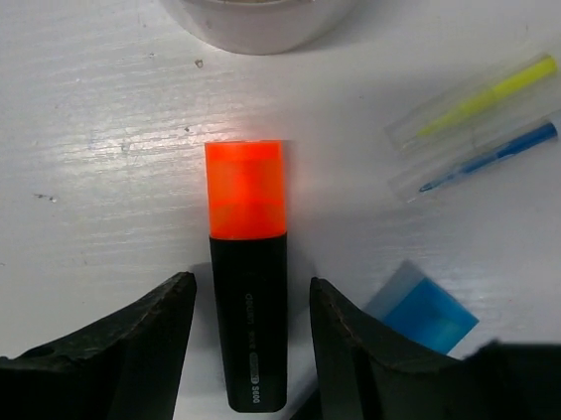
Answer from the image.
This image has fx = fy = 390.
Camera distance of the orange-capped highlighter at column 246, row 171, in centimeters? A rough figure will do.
Approximately 13cm.

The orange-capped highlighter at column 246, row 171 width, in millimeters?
26mm, roughly.

